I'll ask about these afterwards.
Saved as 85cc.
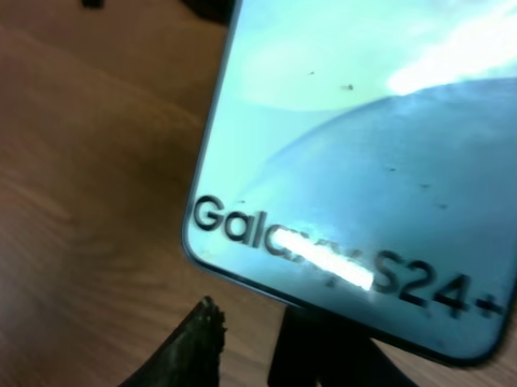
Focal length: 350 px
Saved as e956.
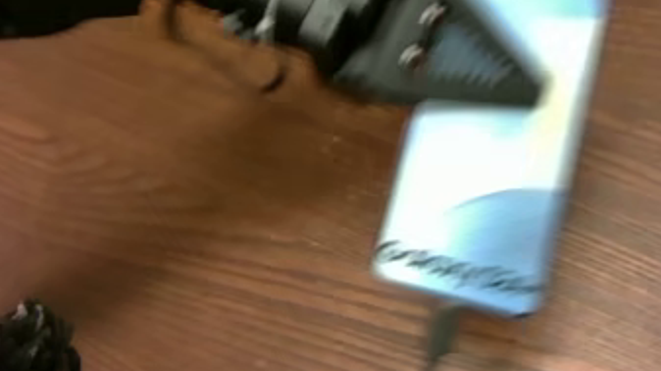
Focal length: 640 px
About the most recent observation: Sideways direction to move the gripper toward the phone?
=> Right
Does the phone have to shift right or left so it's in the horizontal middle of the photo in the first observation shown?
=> Left
